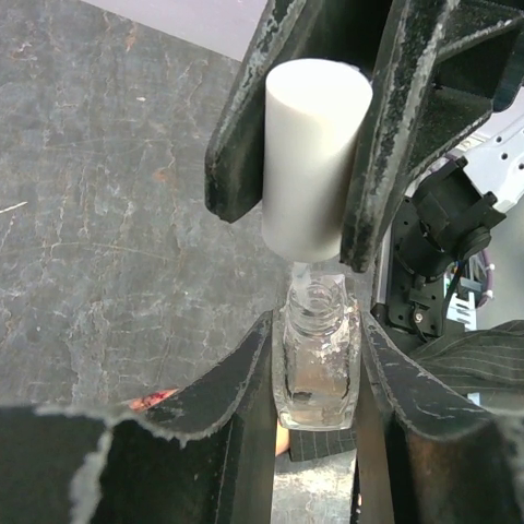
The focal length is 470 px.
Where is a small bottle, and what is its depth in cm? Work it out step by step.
Location: (314, 326)
Edge pixels: (273, 345), (359, 349)
Apparent size = √((359 − 273)² + (349 − 345)²) = 86 px
Physical size ≈ 2.2 cm
Depth = focal length × physical size ÷ apparent size = 470 × 2.2 ÷ 86 = 12.0 cm
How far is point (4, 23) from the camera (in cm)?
57.5
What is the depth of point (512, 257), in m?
0.651
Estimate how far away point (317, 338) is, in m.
0.115
